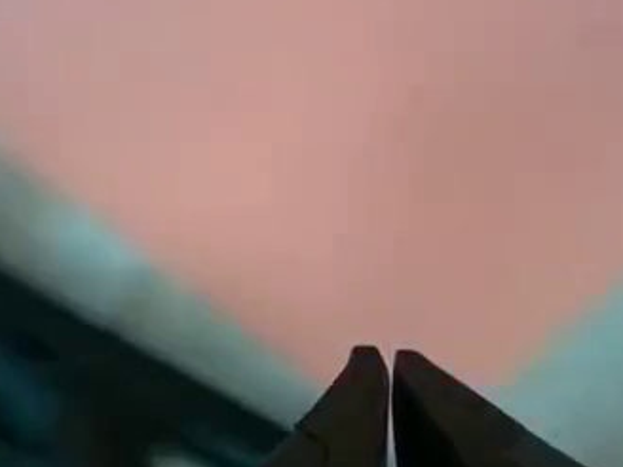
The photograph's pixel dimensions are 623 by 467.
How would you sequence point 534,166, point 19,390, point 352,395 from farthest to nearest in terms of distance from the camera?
1. point 19,390
2. point 534,166
3. point 352,395

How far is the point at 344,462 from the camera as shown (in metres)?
0.06

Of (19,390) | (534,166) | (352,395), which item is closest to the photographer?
(352,395)

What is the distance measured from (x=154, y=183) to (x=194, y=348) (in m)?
0.06

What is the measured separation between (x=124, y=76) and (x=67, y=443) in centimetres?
12.4

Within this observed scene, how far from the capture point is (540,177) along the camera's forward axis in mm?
166

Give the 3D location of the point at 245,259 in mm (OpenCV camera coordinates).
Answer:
(-21, 8, 197)

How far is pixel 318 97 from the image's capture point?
17.5 centimetres

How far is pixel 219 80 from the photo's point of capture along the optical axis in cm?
18.0

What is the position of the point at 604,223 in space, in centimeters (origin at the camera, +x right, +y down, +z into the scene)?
(8.1, -0.3, 16.6)

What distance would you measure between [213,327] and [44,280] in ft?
0.21

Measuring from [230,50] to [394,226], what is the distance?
2.67 inches

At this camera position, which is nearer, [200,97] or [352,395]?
[352,395]

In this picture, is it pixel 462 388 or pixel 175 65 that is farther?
pixel 175 65

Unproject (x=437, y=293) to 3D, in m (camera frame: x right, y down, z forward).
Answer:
(0.038, 0.018, 0.184)

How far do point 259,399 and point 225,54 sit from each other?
0.364 ft

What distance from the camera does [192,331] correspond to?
20.9cm

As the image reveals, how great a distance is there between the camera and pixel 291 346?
202 mm

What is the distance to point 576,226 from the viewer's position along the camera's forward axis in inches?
6.60

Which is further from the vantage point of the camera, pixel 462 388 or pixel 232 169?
pixel 232 169

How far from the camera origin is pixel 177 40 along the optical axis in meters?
0.18

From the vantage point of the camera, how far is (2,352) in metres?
0.21

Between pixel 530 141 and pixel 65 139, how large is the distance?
140 mm
